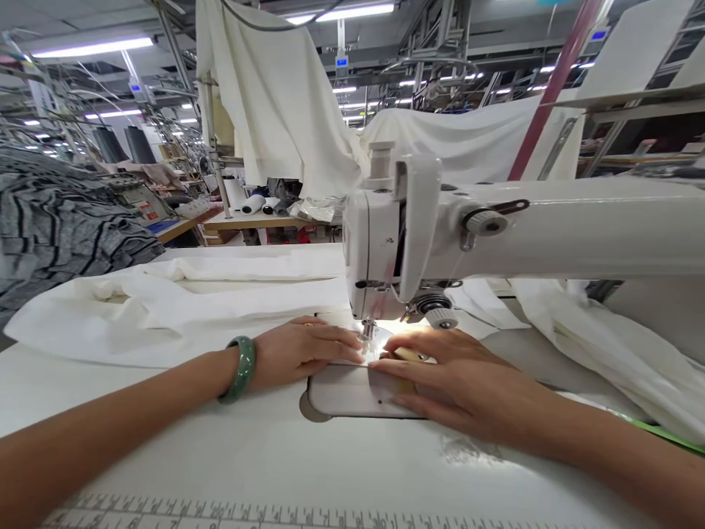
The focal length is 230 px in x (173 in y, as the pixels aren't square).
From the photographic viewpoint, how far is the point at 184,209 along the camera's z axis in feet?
2.74

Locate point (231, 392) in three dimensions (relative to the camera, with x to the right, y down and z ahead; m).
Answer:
(-0.100, 0.140, 0.178)

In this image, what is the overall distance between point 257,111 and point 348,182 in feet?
1.25

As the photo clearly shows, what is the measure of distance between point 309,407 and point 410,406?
0.284ft

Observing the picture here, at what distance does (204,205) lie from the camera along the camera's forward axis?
0.93 metres

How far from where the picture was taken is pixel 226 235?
2.44 meters

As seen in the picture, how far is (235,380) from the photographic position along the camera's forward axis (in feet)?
0.59

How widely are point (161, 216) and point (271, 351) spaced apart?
1001 mm

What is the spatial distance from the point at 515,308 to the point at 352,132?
793 mm

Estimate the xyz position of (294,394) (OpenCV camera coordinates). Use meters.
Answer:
(-0.056, 0.162, 0.214)

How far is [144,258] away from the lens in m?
0.50

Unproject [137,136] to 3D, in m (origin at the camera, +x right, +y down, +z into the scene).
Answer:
(-0.881, -0.699, 0.802)

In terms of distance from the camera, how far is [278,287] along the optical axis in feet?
1.11

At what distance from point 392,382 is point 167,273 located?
0.41 meters

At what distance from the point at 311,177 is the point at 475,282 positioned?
2.359 feet

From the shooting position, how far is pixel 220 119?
2.249ft

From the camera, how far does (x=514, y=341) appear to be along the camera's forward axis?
0.28 metres

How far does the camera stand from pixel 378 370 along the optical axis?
0.23 metres
